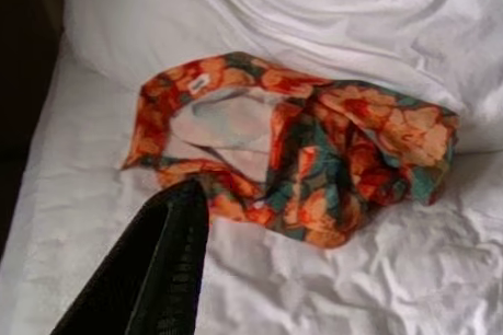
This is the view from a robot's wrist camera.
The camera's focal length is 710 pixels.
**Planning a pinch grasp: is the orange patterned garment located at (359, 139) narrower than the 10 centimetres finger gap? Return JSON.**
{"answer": false}

